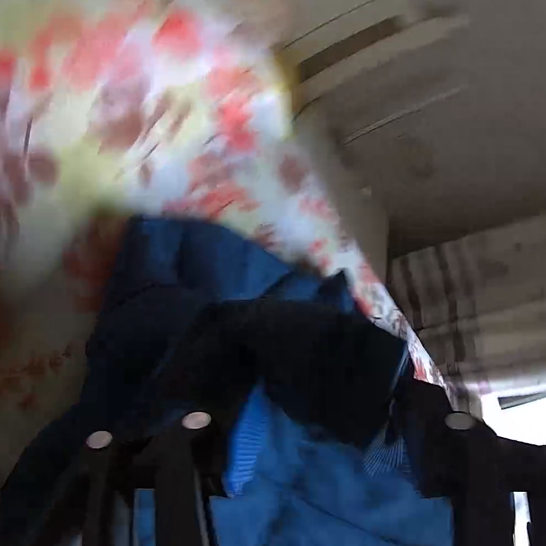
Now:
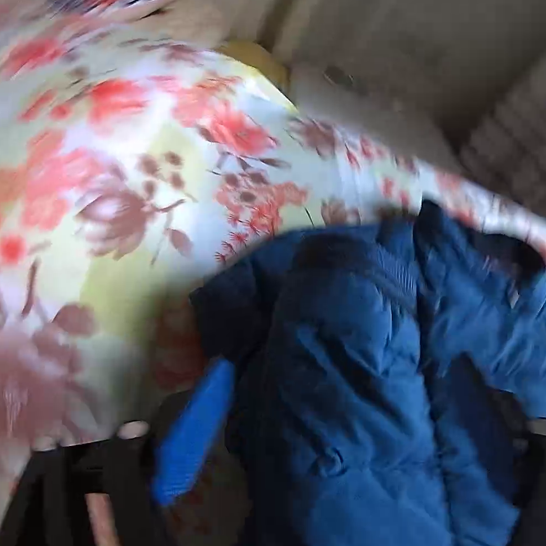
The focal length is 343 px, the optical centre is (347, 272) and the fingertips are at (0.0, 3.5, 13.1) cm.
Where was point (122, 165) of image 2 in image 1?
[149, 85]
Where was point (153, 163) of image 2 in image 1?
[168, 102]
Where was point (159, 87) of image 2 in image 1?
[212, 50]
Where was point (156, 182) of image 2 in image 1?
[161, 117]
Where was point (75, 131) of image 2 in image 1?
[141, 32]
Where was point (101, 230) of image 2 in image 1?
[102, 123]
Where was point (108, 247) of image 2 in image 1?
[97, 139]
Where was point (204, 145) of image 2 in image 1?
[209, 117]
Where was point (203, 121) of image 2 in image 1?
[221, 99]
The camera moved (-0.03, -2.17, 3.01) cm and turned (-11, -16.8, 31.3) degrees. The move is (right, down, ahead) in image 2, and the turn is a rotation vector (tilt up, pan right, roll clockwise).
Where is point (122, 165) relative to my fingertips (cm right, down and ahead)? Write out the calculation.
Match in image 1: (149, 85)
Lens distortion: too large to triangulate
Estimated depth ~ 17.4 cm
Right of the camera ~ -14.2 cm
Down from the camera ~ -6.8 cm
Offset = (right, down, depth) - fingertips = (-14.2, -6.8, 17.4) - (0.0, 3.5, 13.1) = (-14.2, -10.3, 4.3) cm
Is that point where the fingertips would close? no
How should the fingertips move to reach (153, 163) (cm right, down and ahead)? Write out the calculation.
Match in image 1: (168, 102)
Lens distortion: too large to triangulate
Estimated depth ~ 19.6 cm
Right of the camera ~ -13.1 cm
Down from the camera ~ -7.4 cm
Offset = (right, down, depth) - fingertips = (-13.1, -7.4, 19.6) - (0.0, 3.5, 13.1) = (-13.1, -10.9, 6.5) cm
Is that point where the fingertips would close? no
